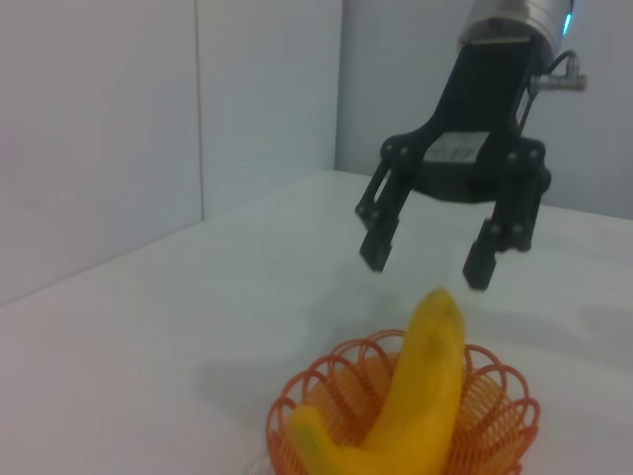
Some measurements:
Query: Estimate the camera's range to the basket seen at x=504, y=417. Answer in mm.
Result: Maybe 369 millimetres.
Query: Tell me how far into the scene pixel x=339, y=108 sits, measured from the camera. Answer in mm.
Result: 1021 millimetres.
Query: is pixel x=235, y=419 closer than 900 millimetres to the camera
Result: Yes.
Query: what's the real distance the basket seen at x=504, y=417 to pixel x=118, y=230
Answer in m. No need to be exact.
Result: About 0.43 metres apart.
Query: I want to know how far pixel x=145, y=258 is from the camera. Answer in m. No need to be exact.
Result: Its depth is about 0.65 metres.
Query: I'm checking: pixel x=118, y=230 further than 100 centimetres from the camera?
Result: No.
